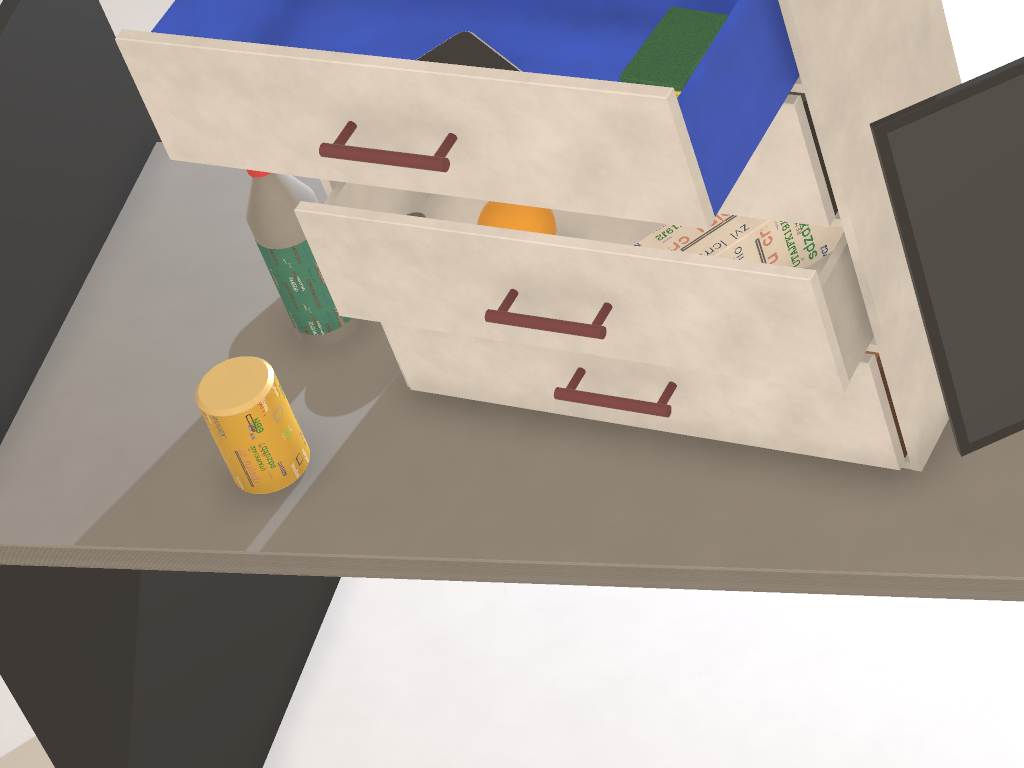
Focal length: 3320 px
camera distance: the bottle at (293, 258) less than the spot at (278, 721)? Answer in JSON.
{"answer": true}
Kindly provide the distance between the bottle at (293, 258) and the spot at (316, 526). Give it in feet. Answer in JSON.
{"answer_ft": 0.9}
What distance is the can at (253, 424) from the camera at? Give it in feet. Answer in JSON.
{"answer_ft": 9.6}
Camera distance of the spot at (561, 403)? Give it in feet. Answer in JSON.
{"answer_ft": 9.6}
